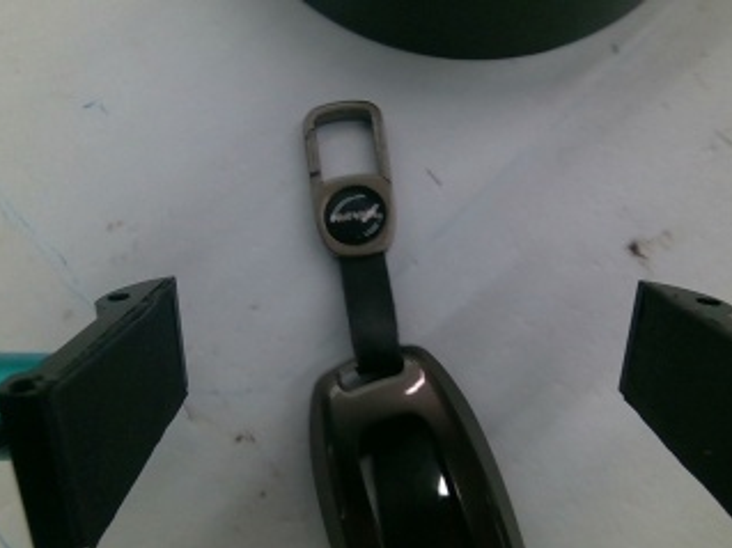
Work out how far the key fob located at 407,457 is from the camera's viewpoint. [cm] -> 11.0 cm
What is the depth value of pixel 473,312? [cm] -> 13.2 cm
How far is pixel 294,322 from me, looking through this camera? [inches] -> 5.1 in
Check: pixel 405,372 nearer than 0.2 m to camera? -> yes
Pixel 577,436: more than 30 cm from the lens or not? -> no
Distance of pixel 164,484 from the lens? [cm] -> 12.4 cm
